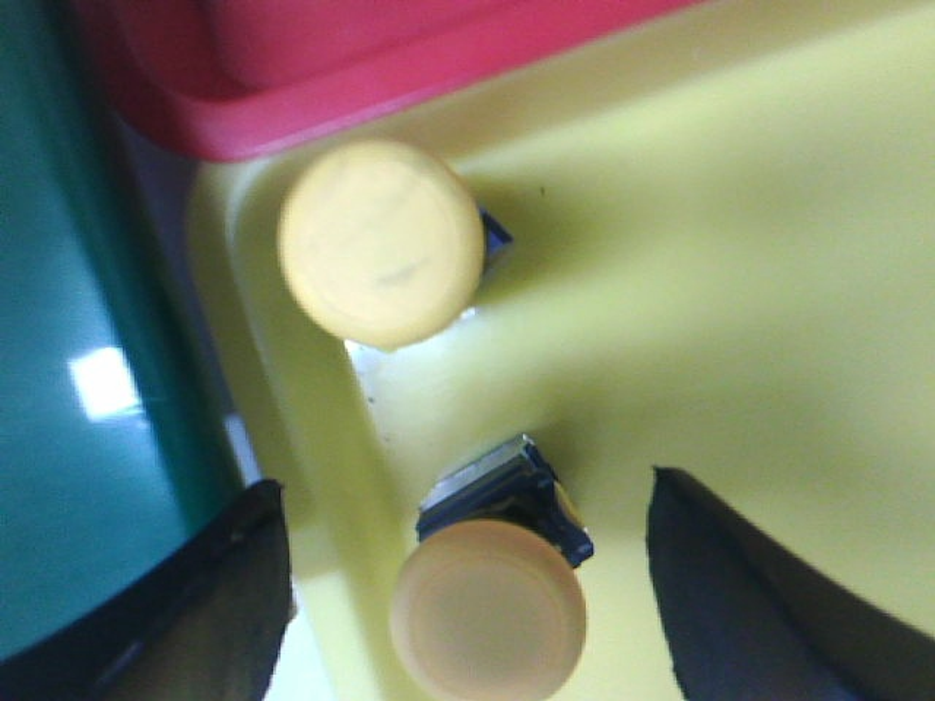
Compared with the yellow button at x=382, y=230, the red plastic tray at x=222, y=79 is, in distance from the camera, farther.
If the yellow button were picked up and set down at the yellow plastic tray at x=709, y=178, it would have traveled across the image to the right.
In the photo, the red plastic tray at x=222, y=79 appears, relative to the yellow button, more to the left.
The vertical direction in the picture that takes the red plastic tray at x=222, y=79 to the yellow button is down.
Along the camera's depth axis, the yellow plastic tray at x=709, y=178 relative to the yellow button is farther.
